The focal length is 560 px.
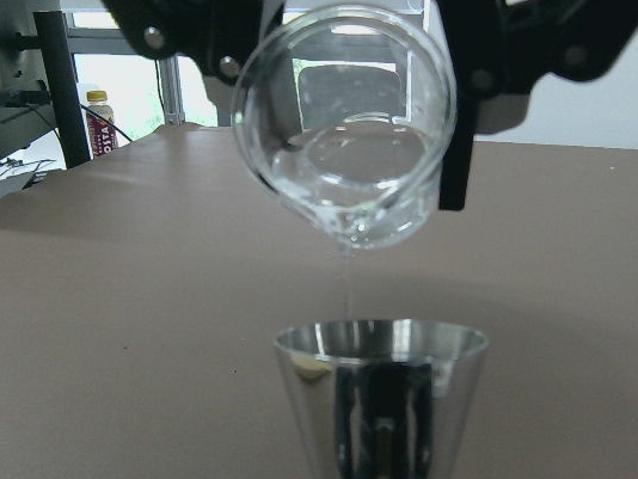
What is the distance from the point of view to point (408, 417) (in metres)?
0.109

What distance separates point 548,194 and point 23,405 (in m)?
0.682

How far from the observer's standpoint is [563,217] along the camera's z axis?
694 millimetres

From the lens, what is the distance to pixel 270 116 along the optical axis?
0.452 ft

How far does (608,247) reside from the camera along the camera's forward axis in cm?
60.9

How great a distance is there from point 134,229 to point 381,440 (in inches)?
23.59

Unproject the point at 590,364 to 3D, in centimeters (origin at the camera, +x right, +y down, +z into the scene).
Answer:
(20.5, 9.5, 41.2)

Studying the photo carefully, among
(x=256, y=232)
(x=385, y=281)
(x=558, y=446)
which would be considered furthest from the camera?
(x=256, y=232)

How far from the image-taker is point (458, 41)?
12.3 centimetres

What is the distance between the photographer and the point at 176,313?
0.487 m

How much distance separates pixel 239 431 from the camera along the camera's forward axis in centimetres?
35.3

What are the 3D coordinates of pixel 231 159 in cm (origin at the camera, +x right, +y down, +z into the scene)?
(-14.8, -13.5, 94.1)

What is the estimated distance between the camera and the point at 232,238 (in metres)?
0.638

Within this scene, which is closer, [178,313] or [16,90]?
[178,313]

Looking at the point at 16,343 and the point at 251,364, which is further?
the point at 16,343

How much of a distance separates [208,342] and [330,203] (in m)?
0.333

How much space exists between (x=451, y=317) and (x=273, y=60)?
38.1cm
